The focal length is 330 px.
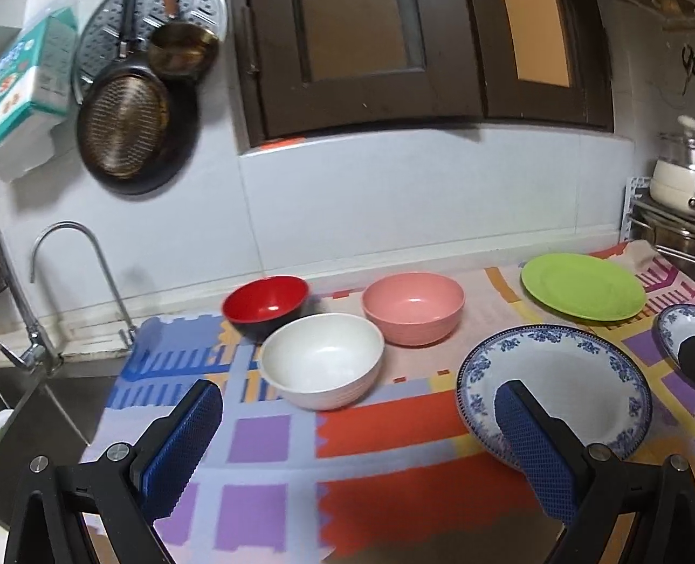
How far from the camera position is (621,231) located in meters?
0.507

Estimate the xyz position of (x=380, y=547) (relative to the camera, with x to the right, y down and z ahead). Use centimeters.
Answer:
(2.2, 18.8, 17.9)

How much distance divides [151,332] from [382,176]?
16.95 inches

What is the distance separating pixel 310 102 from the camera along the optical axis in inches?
17.40

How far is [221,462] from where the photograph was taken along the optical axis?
26.3 centimetres

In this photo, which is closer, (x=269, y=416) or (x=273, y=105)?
(x=269, y=416)

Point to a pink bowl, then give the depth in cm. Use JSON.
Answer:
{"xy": [412, 306], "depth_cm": 43.4}

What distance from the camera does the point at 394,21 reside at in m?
0.397

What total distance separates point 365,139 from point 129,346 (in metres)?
0.459

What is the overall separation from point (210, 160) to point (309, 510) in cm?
44.7

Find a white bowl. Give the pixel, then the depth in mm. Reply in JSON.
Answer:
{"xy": [322, 360], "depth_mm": 368}

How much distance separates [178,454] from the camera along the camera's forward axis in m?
0.074

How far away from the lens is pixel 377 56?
42.8 cm

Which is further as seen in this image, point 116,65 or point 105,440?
point 116,65

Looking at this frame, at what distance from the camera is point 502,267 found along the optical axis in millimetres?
507

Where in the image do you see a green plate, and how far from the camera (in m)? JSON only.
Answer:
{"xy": [582, 286], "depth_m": 0.431}

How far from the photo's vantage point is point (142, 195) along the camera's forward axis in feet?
1.426

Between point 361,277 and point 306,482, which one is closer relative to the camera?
point 306,482

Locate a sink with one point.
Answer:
(52, 416)

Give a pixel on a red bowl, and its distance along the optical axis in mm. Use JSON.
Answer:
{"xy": [267, 303], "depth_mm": 463}

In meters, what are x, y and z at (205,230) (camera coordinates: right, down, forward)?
(-0.218, -0.080, 0.471)

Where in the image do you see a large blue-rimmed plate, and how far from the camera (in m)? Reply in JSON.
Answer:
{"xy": [568, 385], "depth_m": 0.279}

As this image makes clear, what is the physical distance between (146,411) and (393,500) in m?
0.304
